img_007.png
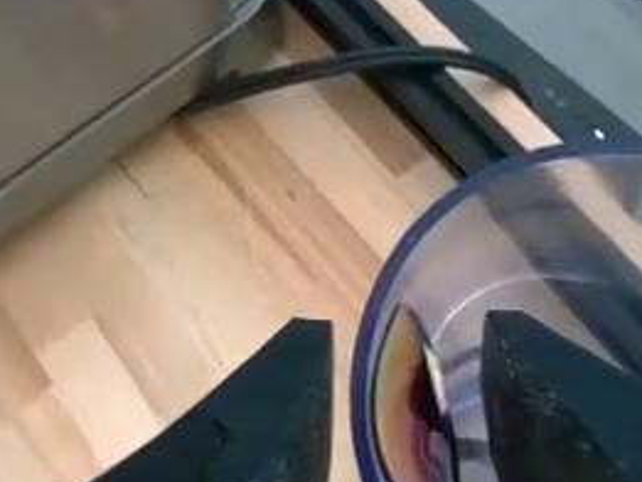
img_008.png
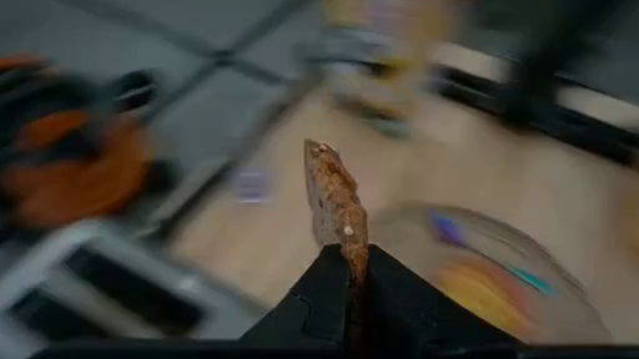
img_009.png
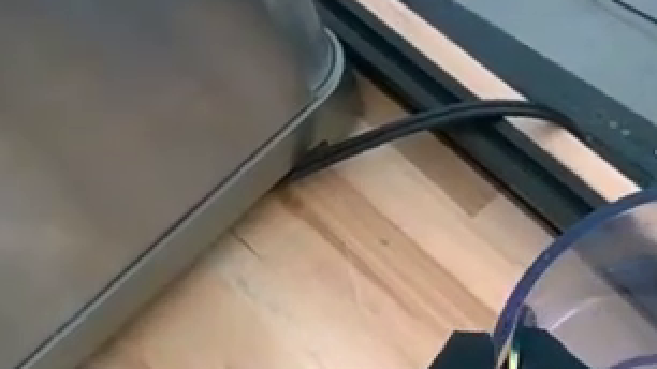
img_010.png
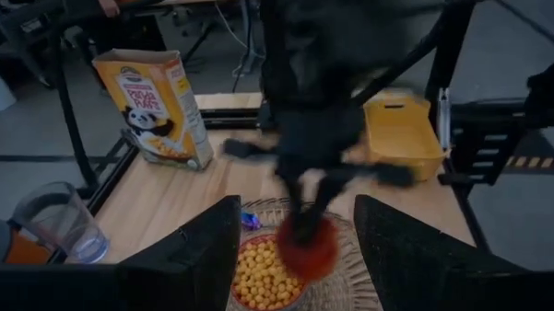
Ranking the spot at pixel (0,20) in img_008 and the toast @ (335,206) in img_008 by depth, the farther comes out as the spot at pixel (0,20) in img_008.
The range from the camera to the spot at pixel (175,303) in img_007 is 11.2 inches.
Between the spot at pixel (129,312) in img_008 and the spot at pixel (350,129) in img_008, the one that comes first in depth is the spot at pixel (129,312) in img_008.
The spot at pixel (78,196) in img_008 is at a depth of 48.8 inches.
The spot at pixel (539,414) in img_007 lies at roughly 3.2 inches from the camera.
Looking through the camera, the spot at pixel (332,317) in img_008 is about 2.6 inches away.
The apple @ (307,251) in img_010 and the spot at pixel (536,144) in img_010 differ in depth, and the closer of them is the apple @ (307,251) in img_010.
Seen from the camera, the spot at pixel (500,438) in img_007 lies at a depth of 3.8 inches.
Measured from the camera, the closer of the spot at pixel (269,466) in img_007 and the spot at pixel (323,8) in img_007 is the spot at pixel (269,466) in img_007.
